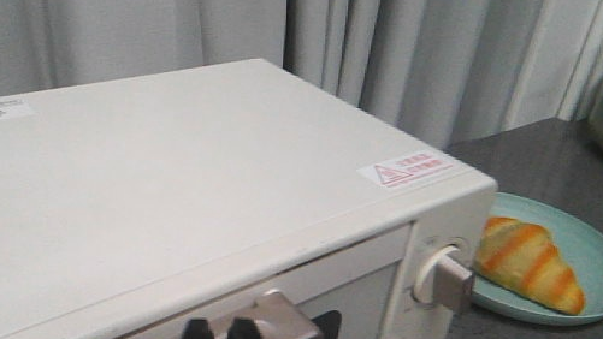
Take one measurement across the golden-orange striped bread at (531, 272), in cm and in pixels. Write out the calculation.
True size ≈ 6.1 cm
Opposite edges: (522, 295), (548, 233)
Size in the image = √((548 − 522)² + (295 − 233)²) = 67 px
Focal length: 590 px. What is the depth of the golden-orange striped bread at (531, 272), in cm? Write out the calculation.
Depth = focal length × true size ÷ size in the image = 590 × 6.1 ÷ 67 = 53.7 cm
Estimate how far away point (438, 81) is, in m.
0.73
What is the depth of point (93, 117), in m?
0.33
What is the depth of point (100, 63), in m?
0.47
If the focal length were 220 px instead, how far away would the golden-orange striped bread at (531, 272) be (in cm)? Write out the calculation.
Depth = focal length × true size ÷ size in the image = 220 × 6.1 ÷ 67 = 20.0 cm
